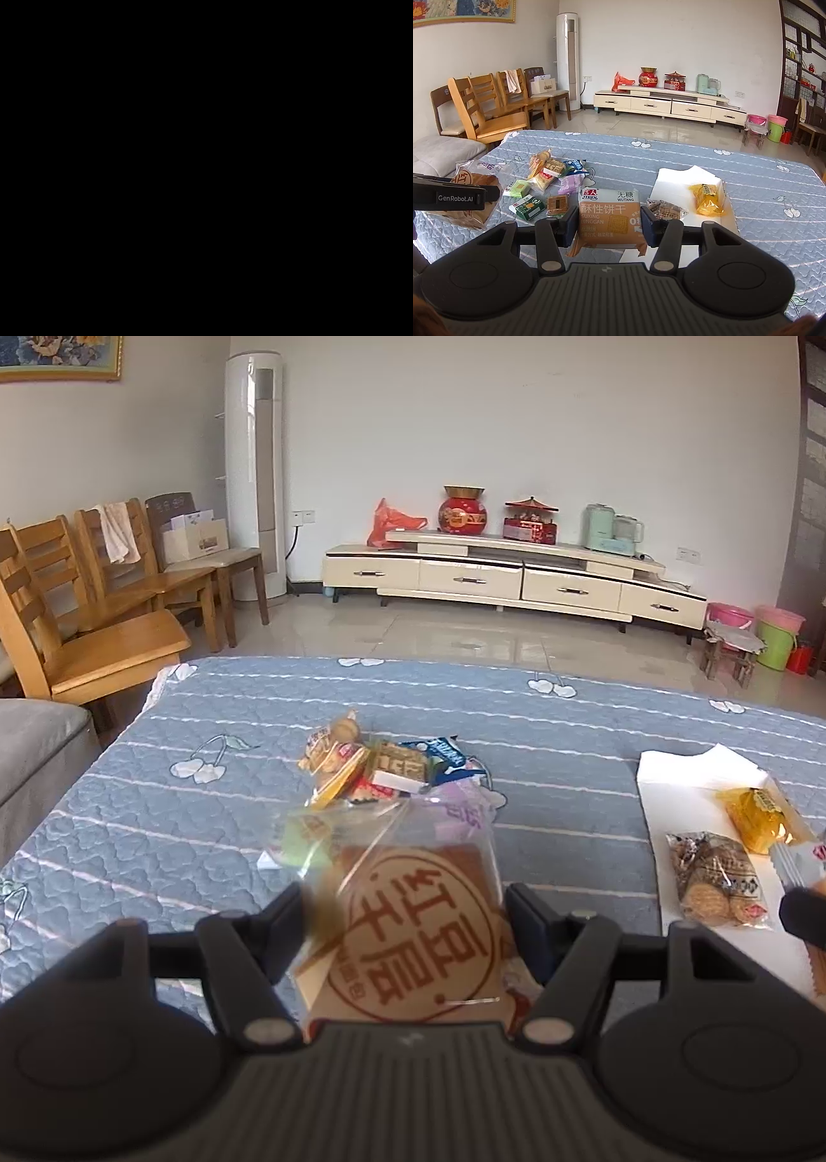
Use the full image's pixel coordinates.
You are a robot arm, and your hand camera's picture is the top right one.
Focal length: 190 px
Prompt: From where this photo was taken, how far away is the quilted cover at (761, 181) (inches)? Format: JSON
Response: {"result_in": 16.9}

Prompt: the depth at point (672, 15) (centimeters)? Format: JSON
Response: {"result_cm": 194.9}

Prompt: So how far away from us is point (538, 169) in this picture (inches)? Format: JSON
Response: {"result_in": 17.1}

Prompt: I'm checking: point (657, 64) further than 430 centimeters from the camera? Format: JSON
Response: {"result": false}

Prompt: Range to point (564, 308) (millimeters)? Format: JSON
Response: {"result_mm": 42}

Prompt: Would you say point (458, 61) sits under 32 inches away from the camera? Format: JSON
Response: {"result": false}

